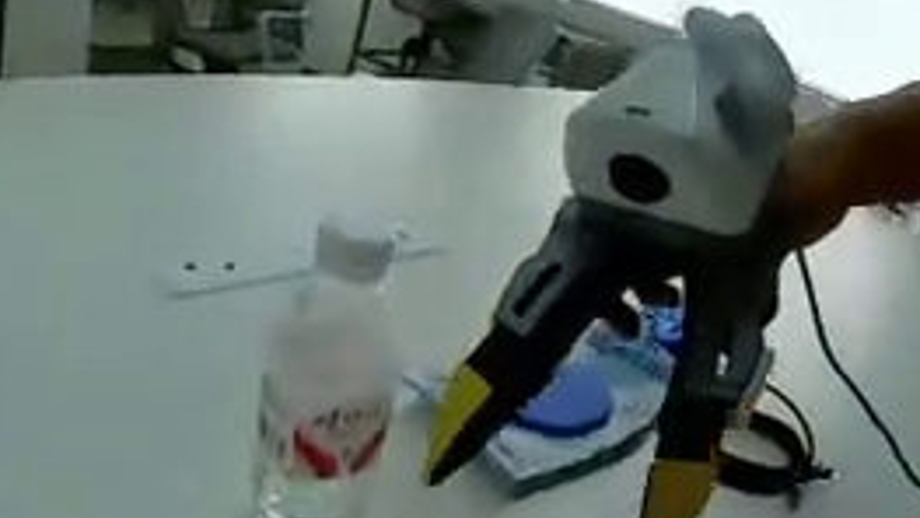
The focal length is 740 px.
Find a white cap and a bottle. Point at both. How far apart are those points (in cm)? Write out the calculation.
White cap: at (351, 246), depth: about 28.3 cm
Bottle: at (334, 369), depth: about 29.4 cm
Difference in the image plane: about 5.1 cm
Depth difference = 29.4 - 28.3 = 1.1 cm
Straight-line distance = sqrt(difference in the image plane^2 + depth difference^2) = sqrt(5.1^2 + 1.1^2) = 5.2 cm
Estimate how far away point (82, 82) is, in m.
0.908
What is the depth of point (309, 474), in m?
0.312
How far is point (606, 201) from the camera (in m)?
0.280
